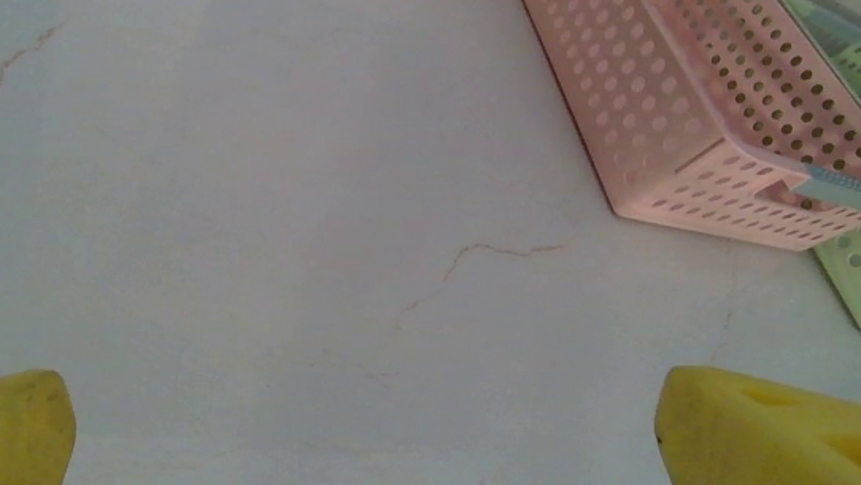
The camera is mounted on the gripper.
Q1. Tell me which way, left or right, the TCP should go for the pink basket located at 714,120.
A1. For alignment with the pink basket located at 714,120, the direction of travel is right.

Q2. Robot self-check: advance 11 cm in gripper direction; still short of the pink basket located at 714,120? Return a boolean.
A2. True

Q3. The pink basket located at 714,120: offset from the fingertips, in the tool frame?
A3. In the end effector's own frame, reaching the pink basket located at 714,120 takes a move of 17.9 cm right, 4.2 cm down and 22.5 cm forward.

